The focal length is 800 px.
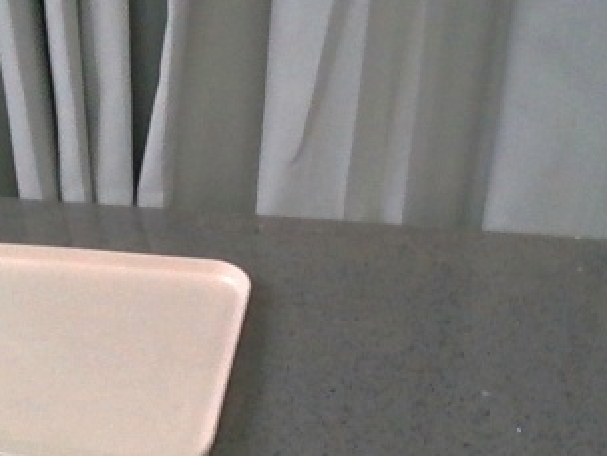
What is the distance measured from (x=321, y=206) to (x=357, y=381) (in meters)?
0.220

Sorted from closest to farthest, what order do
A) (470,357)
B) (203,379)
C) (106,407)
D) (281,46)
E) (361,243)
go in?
(106,407), (203,379), (470,357), (281,46), (361,243)

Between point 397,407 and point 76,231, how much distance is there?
1.060 feet

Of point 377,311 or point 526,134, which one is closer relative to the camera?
point 377,311

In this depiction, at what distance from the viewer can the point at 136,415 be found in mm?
454

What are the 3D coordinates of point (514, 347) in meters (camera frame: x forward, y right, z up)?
(0.542, 0.139, -0.080)

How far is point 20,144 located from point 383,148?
1.025 feet

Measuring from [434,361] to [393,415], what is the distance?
0.065 meters

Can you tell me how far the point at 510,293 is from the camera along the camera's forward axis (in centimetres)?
60.2

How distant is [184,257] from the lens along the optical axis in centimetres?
59.7

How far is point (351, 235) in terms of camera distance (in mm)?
672

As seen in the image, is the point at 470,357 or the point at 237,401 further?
the point at 470,357

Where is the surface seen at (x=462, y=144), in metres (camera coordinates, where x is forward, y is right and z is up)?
(0.678, 0.128, 0.067)

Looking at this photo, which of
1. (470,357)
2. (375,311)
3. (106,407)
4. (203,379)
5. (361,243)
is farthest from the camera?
(361,243)

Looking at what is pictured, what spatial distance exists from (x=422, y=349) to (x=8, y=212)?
1.267 feet

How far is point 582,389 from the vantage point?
1.655ft

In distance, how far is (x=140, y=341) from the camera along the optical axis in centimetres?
52.3

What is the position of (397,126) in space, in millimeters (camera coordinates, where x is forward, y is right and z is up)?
(652, 72, 79)

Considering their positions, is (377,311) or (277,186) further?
(277,186)

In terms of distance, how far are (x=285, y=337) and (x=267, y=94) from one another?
0.206m

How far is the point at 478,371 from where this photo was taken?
51.4 centimetres

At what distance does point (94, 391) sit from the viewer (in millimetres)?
473

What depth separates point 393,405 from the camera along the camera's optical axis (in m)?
0.480
